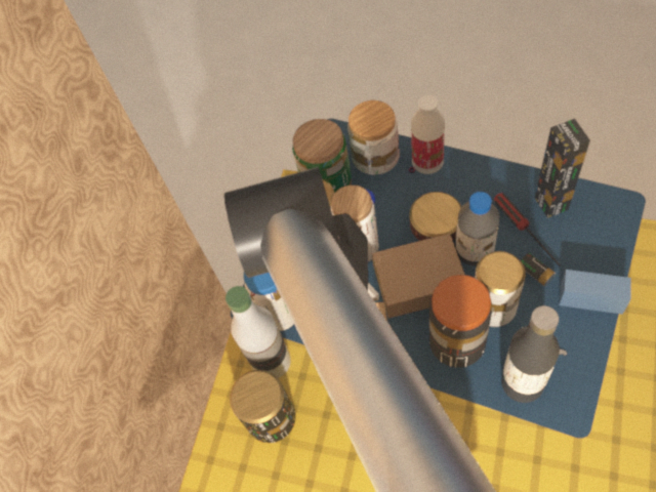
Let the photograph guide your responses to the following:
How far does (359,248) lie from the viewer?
2.966 feet

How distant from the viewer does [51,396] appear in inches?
46.54

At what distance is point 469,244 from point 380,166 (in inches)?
8.80

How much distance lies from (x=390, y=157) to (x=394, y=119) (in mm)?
72

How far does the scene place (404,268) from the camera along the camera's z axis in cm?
111.4

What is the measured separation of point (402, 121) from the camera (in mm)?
2446

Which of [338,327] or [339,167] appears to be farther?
[339,167]

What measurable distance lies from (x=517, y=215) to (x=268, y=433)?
1.678 feet

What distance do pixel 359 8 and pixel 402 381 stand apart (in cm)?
238.6

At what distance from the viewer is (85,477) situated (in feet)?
4.37

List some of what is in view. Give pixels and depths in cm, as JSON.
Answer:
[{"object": "jar", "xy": [459, 320], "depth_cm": 95.3}, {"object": "battery", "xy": [537, 270], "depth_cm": 111.1}, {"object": "bottle", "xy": [477, 229], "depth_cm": 106.4}]

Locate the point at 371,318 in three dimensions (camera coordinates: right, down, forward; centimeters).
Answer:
(3.6, 5.9, 60.4)

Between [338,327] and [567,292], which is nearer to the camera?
[338,327]

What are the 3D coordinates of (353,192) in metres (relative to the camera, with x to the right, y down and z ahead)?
(0.037, -0.079, 1.078)

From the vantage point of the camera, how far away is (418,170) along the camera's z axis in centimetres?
124.9

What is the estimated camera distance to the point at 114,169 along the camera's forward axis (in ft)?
4.14

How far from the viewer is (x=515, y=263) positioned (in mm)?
1014

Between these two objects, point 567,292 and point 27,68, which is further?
point 567,292
